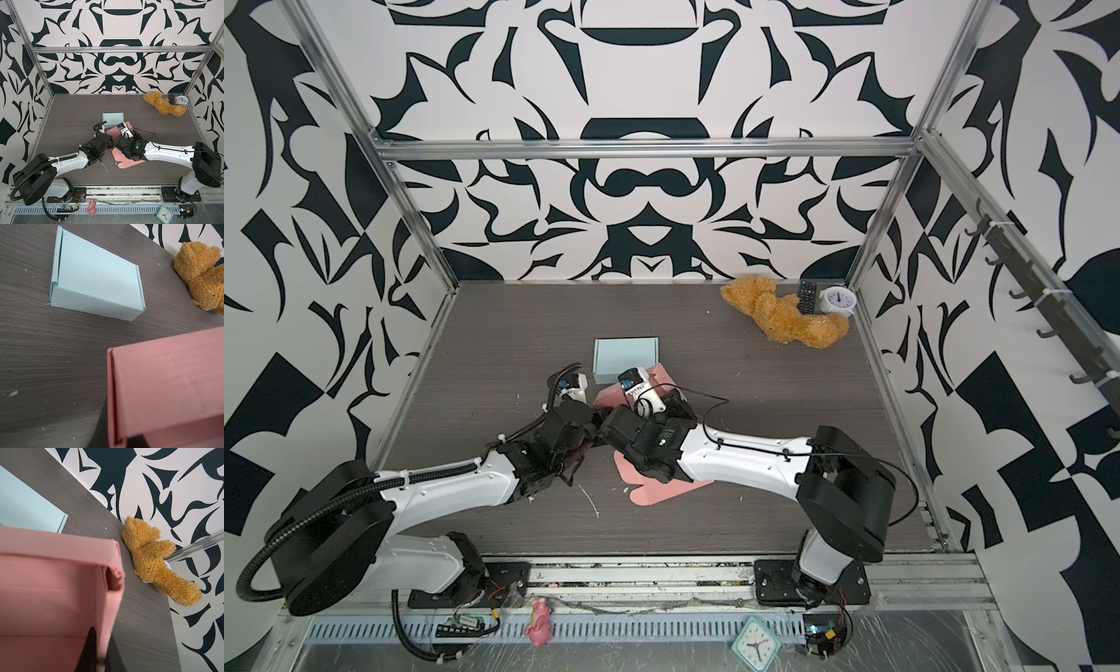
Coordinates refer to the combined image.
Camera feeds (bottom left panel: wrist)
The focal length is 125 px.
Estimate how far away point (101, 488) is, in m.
0.494
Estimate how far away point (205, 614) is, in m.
0.485
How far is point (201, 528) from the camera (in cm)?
56.6
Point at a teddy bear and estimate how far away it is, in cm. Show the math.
Location: (152, 556)
Edge pixels: (143, 581), (175, 546)
Span in the image = sqrt((175 - 143)**2 + (581 - 546)**2) = 47 px
Actual span ~ 14.7 cm
Distance = focal length * actual span / span in the image = 125 * 14.7 / 47 = 39.1 cm
